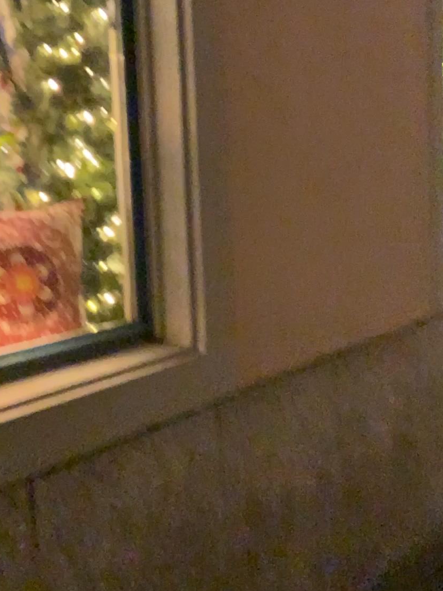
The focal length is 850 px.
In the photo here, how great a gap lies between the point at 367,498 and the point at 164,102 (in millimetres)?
1531

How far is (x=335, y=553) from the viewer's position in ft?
8.96

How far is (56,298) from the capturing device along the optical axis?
2.09m

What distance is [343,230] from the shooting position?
109 inches

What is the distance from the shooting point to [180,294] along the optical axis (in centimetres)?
220

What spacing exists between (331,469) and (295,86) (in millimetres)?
1193

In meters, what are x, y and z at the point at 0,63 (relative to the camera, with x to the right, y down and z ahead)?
(-0.60, -0.63, 2.28)

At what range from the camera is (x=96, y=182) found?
2.25m

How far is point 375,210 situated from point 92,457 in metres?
1.48

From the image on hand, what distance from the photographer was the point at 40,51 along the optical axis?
218 cm

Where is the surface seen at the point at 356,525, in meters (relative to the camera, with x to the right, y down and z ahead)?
(0.44, 0.75, 2.84)

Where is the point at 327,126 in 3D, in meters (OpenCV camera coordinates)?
(0.34, -0.53, 2.67)

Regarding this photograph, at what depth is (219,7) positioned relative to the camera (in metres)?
2.19

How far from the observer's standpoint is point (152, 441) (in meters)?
2.04

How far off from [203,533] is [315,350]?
0.72m

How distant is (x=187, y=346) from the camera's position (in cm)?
219
